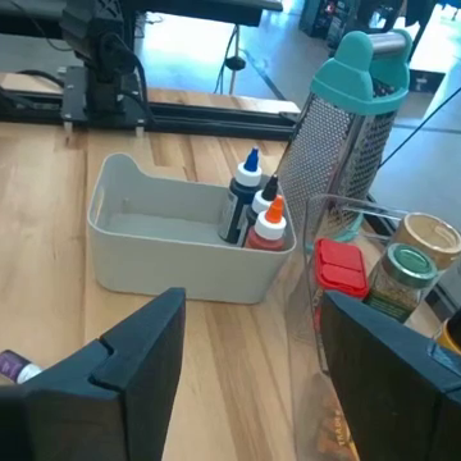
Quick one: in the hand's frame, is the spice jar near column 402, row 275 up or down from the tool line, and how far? 10.3 cm down
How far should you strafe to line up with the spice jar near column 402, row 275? 14.3 cm to the right
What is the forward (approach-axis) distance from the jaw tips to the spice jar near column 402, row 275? 22.3 cm
